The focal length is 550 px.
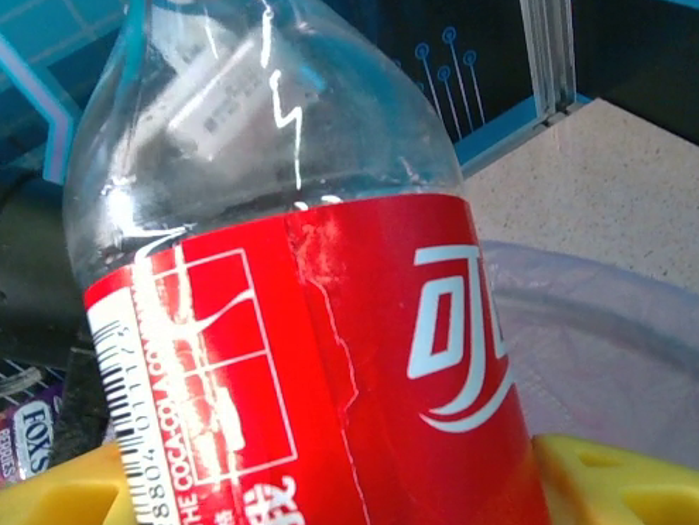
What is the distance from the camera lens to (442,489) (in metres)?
0.061

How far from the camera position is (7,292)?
154 mm

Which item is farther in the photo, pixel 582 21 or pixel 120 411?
pixel 582 21

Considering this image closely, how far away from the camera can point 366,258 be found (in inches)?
2.40

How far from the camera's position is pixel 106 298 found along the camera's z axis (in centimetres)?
6.5

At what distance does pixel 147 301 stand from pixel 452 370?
3.5cm

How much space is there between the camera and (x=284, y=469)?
58 mm

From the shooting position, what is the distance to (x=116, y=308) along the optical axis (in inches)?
2.54

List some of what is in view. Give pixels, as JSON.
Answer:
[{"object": "clear red-labelled plastic bottle", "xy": [325, 374]}]

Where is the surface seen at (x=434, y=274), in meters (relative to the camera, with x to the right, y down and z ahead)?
(0.010, 0.001, 0.065)

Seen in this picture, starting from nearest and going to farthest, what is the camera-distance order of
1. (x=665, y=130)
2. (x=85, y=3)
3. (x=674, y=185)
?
1. (x=85, y=3)
2. (x=674, y=185)
3. (x=665, y=130)

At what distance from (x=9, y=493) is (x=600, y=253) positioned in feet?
1.688

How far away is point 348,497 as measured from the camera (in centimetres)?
5.7

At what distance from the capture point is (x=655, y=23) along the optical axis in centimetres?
51.3

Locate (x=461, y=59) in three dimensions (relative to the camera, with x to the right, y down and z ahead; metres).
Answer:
(0.129, -0.233, 0.627)

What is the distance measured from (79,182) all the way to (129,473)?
1.45 inches

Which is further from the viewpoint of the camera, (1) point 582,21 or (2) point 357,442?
(1) point 582,21

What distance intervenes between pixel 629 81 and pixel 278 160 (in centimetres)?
63.8
